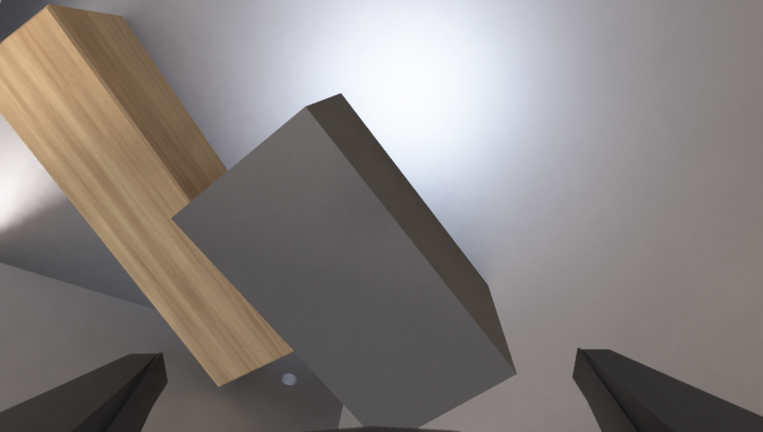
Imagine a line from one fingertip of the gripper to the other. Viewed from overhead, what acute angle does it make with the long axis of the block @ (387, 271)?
52°
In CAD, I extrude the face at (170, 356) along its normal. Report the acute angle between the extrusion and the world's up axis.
90°
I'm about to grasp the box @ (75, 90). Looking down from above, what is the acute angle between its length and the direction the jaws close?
60°
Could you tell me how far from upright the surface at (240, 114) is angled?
90°
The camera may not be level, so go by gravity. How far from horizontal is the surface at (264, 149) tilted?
0°
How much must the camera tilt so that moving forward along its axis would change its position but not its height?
71°
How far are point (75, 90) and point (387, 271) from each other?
11 centimetres
